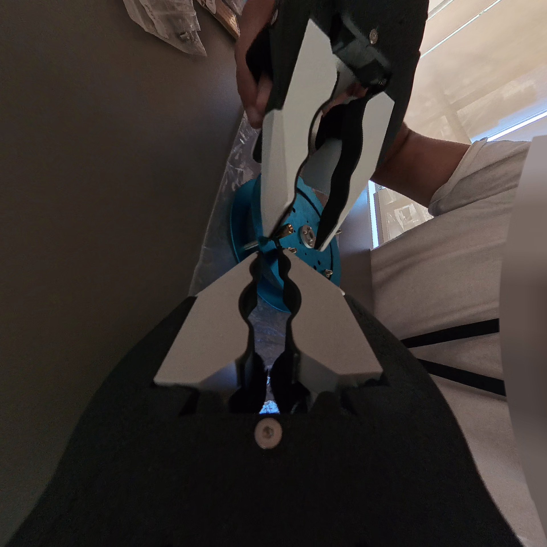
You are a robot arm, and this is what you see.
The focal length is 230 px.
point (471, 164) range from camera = 31.7 centimeters
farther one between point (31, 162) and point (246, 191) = point (246, 191)
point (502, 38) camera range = 240.8 centimeters
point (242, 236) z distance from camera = 16.3 centimeters
